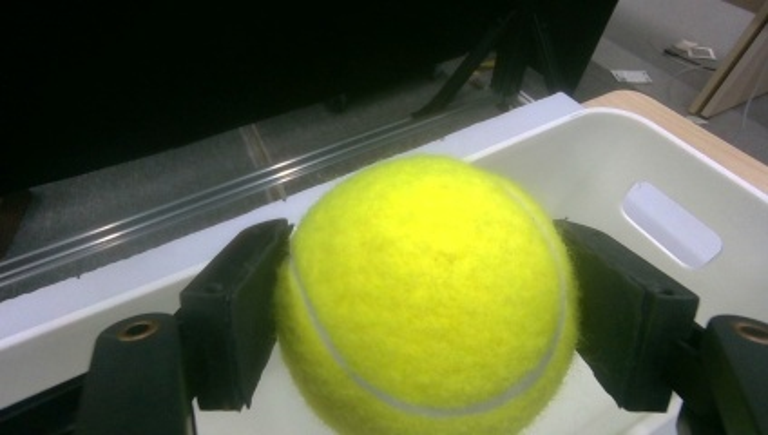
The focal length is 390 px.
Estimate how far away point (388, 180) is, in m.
0.08
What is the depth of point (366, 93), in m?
1.43
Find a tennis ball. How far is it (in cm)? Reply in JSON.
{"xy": [424, 298], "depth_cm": 6.9}
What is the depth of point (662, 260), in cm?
17.7
